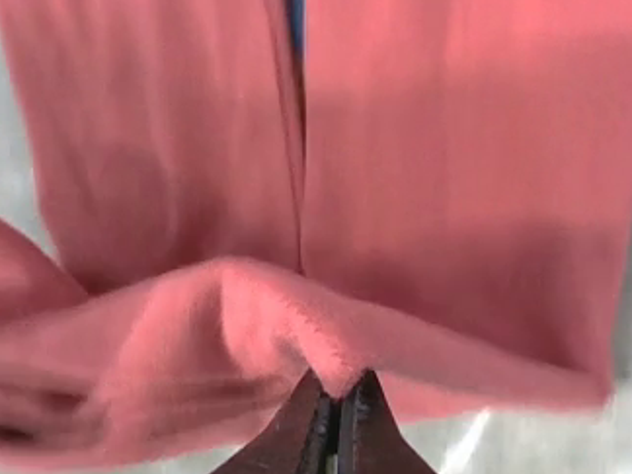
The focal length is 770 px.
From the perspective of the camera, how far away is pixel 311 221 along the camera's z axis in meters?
0.261

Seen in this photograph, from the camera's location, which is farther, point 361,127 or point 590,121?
point 361,127

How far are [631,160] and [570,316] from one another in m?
0.050

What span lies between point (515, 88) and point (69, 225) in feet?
0.614

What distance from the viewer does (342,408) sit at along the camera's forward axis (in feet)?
0.383

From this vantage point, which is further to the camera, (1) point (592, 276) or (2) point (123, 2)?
(2) point (123, 2)

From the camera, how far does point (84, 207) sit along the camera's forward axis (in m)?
0.311

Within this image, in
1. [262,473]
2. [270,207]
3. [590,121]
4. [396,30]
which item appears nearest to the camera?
[262,473]

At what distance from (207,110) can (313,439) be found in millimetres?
189

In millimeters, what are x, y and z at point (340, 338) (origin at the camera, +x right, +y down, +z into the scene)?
(4, 18, 134)

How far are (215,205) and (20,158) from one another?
0.106 m

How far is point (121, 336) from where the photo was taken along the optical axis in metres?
0.215

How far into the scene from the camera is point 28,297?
9.43 inches

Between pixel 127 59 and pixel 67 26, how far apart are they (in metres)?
0.030

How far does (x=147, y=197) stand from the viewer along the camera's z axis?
0.962 ft

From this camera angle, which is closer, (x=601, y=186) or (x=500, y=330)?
(x=601, y=186)

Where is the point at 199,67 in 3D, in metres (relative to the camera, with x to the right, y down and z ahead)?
(-0.039, -0.058, 0.271)

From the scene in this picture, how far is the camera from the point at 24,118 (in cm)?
31.7

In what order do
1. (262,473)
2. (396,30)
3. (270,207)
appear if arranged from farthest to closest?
(270,207), (396,30), (262,473)

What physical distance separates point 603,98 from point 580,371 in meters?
0.081

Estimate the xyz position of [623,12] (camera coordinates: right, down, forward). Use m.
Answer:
(0.082, -0.060, 0.203)

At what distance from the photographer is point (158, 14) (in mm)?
273

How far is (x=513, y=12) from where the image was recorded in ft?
0.714
